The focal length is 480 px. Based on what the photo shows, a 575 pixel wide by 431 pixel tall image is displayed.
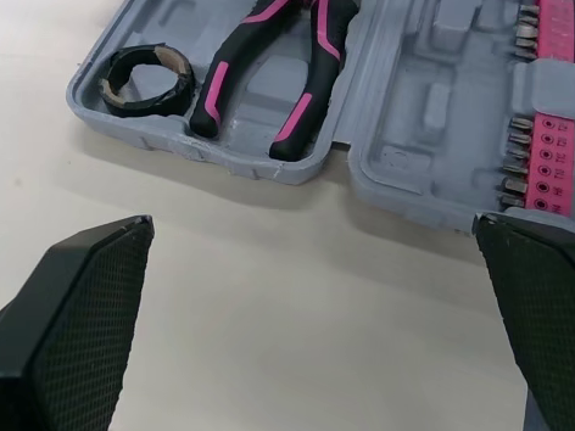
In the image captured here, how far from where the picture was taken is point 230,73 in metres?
0.22

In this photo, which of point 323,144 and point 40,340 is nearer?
point 40,340

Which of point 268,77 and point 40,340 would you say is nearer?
point 40,340

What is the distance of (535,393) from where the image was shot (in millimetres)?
82

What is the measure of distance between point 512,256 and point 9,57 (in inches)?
11.24

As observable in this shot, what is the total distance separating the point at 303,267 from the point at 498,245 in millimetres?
108

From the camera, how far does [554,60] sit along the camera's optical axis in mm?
217

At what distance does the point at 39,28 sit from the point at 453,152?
9.68 inches

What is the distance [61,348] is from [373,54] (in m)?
0.20

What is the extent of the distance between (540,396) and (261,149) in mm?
158

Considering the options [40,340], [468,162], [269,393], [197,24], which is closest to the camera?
[40,340]

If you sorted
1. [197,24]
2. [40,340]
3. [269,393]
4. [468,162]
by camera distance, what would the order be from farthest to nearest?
[197,24] > [468,162] > [269,393] > [40,340]

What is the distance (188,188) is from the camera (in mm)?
217

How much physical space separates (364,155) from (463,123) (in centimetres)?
5.6

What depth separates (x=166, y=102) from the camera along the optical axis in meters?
0.22

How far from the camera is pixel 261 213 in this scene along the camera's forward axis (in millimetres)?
209

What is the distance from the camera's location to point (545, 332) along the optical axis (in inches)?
3.10

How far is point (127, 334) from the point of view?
8.7 centimetres

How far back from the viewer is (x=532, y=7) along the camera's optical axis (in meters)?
0.24

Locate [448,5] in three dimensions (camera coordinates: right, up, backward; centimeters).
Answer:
(8.2, 10.7, -23.9)

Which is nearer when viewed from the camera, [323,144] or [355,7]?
[323,144]

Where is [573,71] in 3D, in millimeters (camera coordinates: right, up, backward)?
(128, 65, -211)

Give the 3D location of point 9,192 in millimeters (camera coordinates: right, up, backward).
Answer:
(-132, 11, -223)
